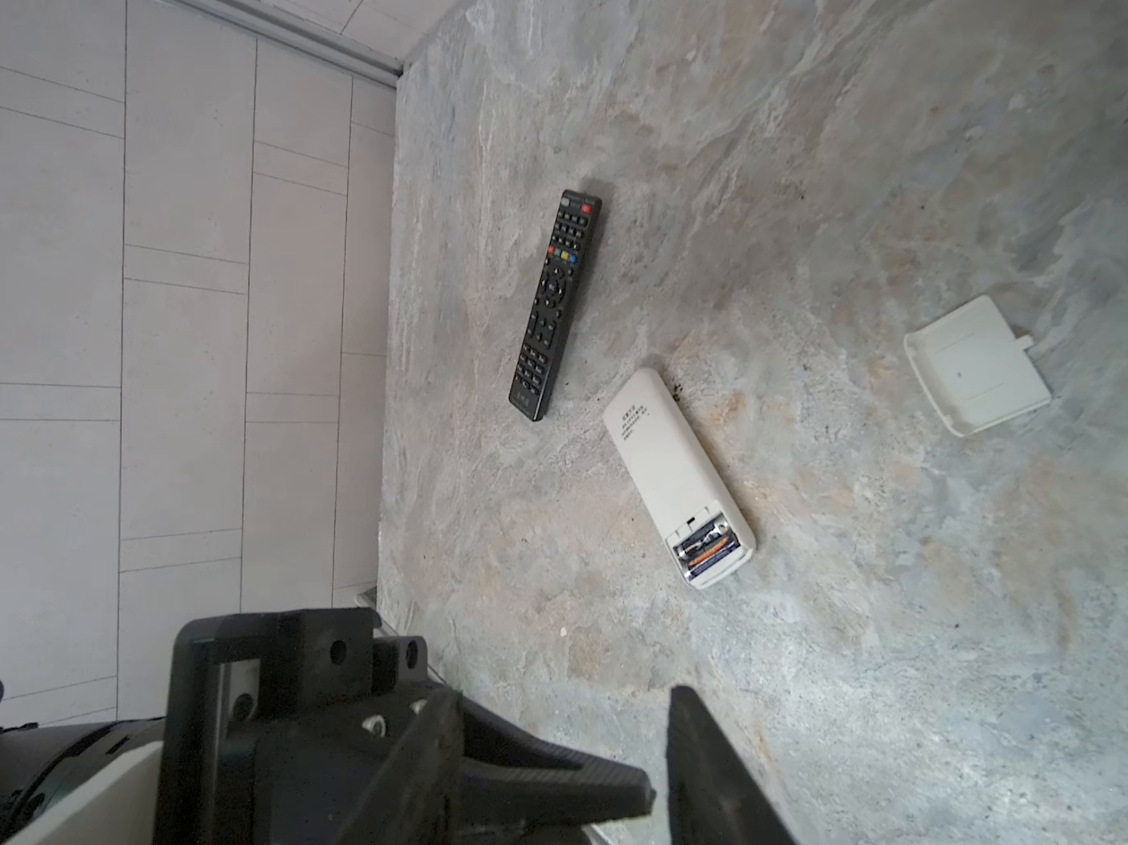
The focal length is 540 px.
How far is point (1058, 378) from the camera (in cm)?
21.5
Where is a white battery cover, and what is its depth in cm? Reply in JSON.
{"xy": [975, 366], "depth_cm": 23.4}
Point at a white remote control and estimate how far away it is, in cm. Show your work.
Position in the image: (675, 470)
Opposite edges: (625, 383), (730, 575)
Size in pixels = sqrt((730 - 625)**2 + (575 - 383)**2) = 219 px
Actual size ~ 13.3 cm
Distance = focal length * actual size / size in pixels = 540 * 13.3 / 219 = 32.8 cm
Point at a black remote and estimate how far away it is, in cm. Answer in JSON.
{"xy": [556, 302], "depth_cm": 43.8}
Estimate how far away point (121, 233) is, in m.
0.64
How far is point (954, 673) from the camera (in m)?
0.24
